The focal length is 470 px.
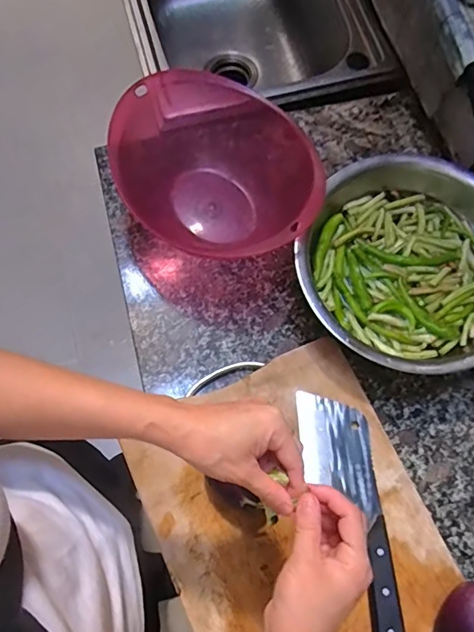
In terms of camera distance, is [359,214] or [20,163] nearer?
[359,214]

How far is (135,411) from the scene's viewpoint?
328 mm

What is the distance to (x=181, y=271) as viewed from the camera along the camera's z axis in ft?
2.109

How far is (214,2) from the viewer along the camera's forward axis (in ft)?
3.428

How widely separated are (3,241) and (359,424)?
4.209ft

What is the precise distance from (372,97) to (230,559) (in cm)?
68.2

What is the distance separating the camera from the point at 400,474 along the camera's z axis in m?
0.542

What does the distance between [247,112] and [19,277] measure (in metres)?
1.009

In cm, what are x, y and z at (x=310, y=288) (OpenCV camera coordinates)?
(8.2, -2.7, 56.2)

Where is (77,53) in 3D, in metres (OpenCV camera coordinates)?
(-0.476, -0.759, 1.469)

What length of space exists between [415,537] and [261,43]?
0.968 meters

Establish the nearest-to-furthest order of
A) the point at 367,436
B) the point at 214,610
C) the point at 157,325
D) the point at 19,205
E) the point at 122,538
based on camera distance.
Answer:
the point at 122,538 → the point at 214,610 → the point at 367,436 → the point at 157,325 → the point at 19,205

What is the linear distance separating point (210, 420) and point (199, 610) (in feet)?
0.900

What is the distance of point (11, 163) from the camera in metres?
1.527

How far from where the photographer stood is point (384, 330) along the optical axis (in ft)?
1.930

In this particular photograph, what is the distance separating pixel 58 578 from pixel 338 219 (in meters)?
0.520

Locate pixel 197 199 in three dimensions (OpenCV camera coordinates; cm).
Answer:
(-5.8, -15.7, 68.0)

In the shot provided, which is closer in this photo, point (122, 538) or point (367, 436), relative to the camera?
point (122, 538)

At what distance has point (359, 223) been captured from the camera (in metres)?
0.639

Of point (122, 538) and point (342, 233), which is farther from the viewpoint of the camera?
point (342, 233)

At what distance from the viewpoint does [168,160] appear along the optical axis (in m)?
0.698

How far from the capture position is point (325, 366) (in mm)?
590

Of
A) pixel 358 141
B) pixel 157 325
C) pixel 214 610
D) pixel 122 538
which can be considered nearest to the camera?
pixel 122 538
